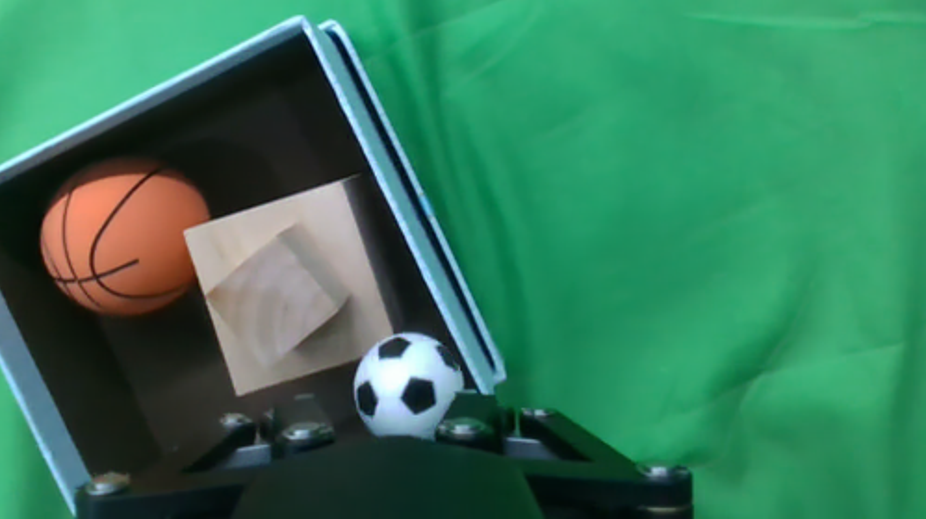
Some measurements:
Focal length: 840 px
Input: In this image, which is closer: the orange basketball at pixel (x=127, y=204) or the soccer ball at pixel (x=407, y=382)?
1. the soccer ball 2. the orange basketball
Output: 1. the soccer ball
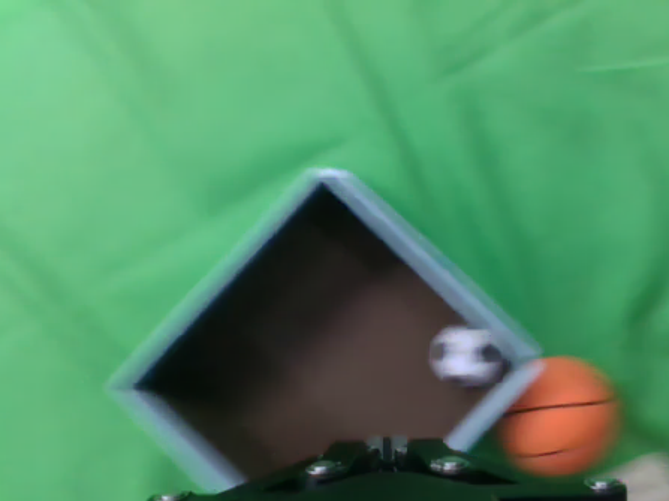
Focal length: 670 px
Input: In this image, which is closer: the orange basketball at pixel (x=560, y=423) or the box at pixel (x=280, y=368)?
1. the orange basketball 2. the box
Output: 1. the orange basketball
